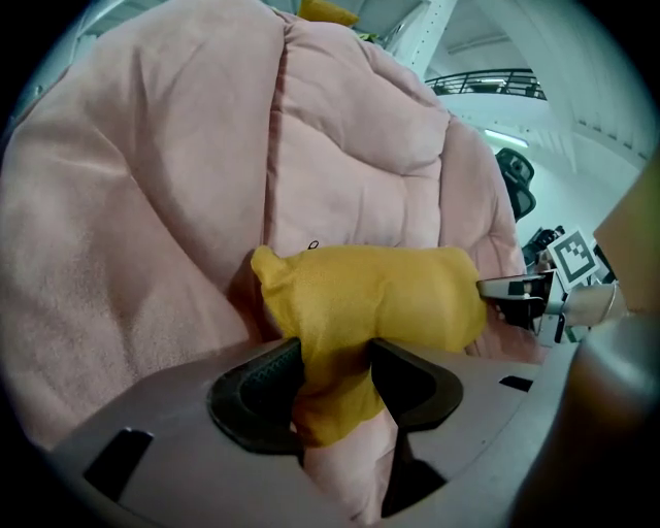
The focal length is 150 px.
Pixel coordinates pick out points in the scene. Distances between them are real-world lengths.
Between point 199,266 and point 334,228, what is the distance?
0.460ft

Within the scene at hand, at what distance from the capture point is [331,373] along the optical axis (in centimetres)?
8.2

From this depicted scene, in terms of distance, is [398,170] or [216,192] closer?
[216,192]

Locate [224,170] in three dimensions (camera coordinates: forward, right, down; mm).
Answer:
(80, -70, -59)

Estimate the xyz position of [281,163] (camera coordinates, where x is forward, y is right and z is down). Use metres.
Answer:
(0.139, -0.053, -0.101)

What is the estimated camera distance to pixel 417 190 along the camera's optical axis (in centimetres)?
25.3

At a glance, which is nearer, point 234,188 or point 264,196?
point 234,188

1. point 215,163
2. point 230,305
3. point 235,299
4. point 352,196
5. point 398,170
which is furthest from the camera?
point 398,170

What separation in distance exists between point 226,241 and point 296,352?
8.5 cm

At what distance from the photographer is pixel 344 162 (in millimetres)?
183

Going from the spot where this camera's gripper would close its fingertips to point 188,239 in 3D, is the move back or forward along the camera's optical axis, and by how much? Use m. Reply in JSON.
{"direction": "back", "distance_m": 0.039}

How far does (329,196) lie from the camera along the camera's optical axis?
6.74 inches

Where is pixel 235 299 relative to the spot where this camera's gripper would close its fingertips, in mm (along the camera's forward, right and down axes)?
(12, -94, -21)

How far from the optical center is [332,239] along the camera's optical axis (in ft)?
0.604

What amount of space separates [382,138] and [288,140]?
13.5 centimetres

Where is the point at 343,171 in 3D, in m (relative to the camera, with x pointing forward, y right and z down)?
(0.182, 0.013, -0.116)

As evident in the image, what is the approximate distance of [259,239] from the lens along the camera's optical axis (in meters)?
0.128

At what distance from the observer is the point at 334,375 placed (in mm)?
83

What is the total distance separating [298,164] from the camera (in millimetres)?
147

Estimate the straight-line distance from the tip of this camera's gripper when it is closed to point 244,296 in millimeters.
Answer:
93

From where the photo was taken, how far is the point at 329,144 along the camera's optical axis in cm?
16.3

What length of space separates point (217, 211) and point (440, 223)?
1.199 feet

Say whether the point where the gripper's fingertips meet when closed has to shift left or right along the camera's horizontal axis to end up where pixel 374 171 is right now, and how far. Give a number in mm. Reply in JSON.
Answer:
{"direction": "right", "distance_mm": 56}

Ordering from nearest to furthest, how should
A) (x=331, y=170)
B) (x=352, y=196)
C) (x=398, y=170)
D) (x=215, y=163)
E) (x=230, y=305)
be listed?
(x=215, y=163)
(x=230, y=305)
(x=331, y=170)
(x=352, y=196)
(x=398, y=170)

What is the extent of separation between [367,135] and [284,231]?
0.565 ft

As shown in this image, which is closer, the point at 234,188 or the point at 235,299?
the point at 234,188

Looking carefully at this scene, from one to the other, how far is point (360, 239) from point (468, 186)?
0.275m
